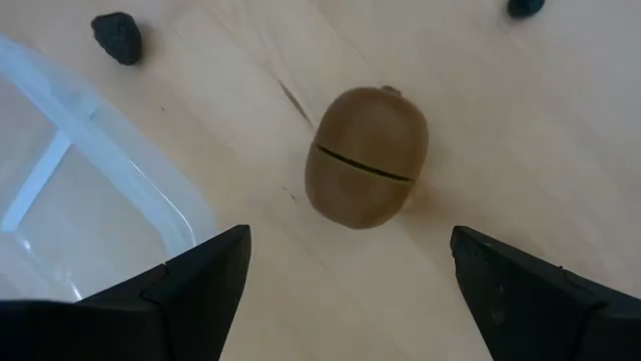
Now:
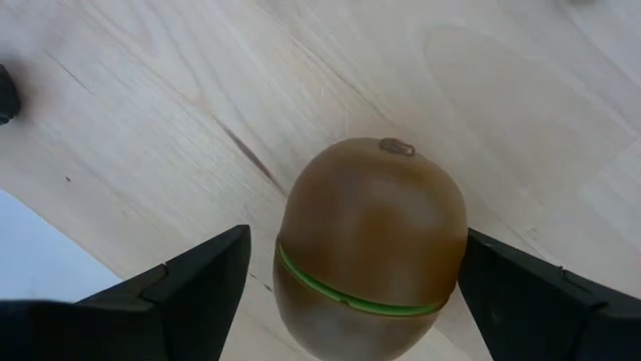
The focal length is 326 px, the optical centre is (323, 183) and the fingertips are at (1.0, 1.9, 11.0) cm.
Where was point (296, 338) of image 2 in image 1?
[314, 205]
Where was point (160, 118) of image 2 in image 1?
[237, 72]
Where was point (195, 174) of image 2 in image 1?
[254, 112]
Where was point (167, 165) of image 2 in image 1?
[236, 105]
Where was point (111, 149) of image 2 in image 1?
[199, 91]
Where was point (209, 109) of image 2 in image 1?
[271, 69]
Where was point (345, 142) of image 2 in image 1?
[357, 88]
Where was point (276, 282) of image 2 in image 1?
[308, 171]
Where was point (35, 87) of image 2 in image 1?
[156, 46]
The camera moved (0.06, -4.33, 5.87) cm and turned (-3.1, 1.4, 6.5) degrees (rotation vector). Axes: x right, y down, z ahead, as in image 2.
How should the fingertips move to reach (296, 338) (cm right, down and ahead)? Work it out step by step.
In image 1: (314, 205)
Lens distortion: small
With the camera's turn undone = (314, 205) rotated by (3.1, -1.4, -6.5) degrees = (308, 189)
Parallax in y = 189 - 338 = -149 px
Pixels from centre = 189 - 183 = 6 px
Depth = (focal length * move down - pixels from centre * move ahead) / parallax = (326 * (-4.33) - 6 * 5.87) / (-149) = (-1411.58 - 35.22) / (-149) = -1446.8 / (-149) = 9.7 cm
Right of the camera = (x - centre x) * depth / focal length = (296 - 323) * 9.7 / 326 = -0.8 cm
Down from the camera = (y - centre y) * depth / focal length = (338 - 183) * 9.7 / 326 = 4.6 cm
From the fingertips = (right, down, depth) - fingertips = (-0.8, 4.6, 9.7) - (1.0, 1.9, 11.0) = (-1.8, 2.7, -1.3) cm
Would the fingertips close on that exact spot? no
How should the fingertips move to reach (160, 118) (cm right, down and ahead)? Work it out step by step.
In image 1: (237, 72)
Lens distortion: small
With the camera's turn undone = (237, 72) rotated by (3.1, -1.4, -6.5) degrees = (213, 62)
Parallax in y = 62 - 118 = -56 px
Pixels from centre = 62 - 183 = -121 px
Depth = (focal length * move down - pixels from centre * move ahead) / parallax = (326 * (-4.33) - (-121) * 5.87) / (-56) = (-1411.58 - (-710.27)) / (-56) = -701.31 / (-56) = 12.5 cm
Right of the camera = (x - centre x) * depth / focal length = (160 - 323) * 12.5 / 326 = -6.2 cm
Down from the camera = (y - centre y) * depth / focal length = (118 - 183) * 12.5 / 326 = -2.5 cm
From the fingertips = (right, down, depth) - fingertips = (-6.2, -2.5, 12.5) - (1.0, 1.9, 11.0) = (-7.2, -4.4, 1.5) cm
Would the fingertips close on that exact spot? no
